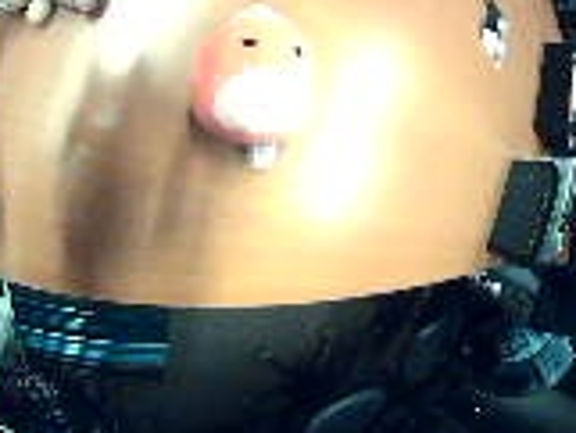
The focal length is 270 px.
Give me the direct distance from the wooden table at <427, 16> to the surface at <234, 155>. (Unit: m) -> 0.426 m
The wooden table at <427, 16> is less than 0.22 m from camera, true? Yes or no? -> No
I'm wondering how far the surface at <409, 316> is from the surface at <506, 134>. (Unit: m) -> 1.912 m
How much distance separates the camera from the surface at <234, 155>? (Unit: m) -> 0.306 m
